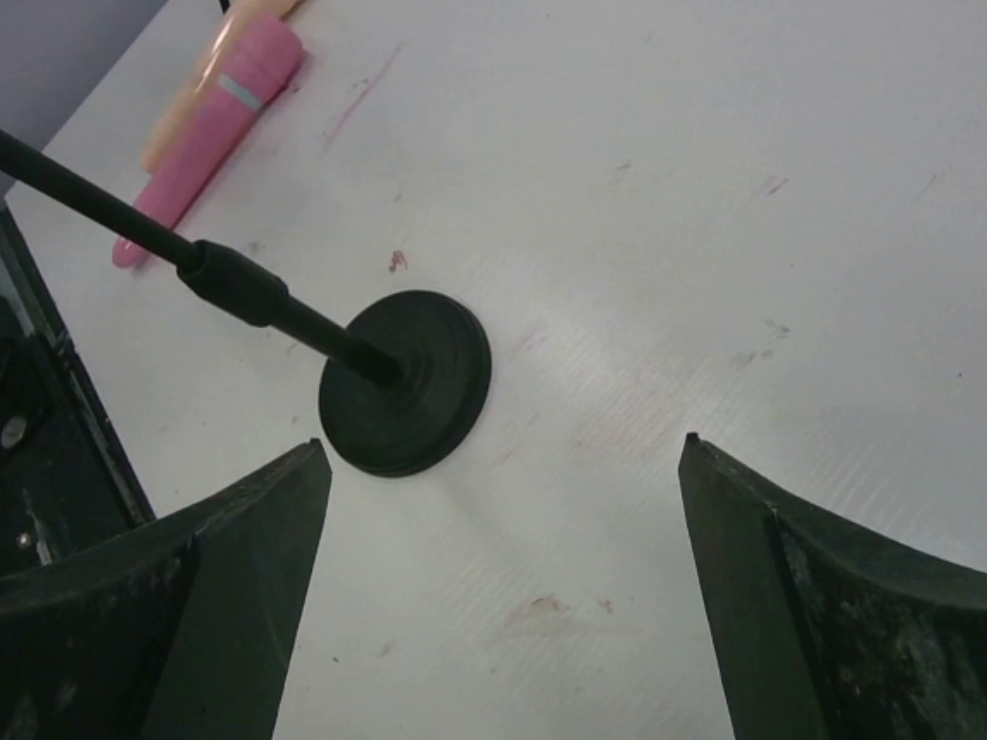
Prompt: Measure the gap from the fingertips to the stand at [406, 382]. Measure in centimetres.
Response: That's about 23.2 centimeters.

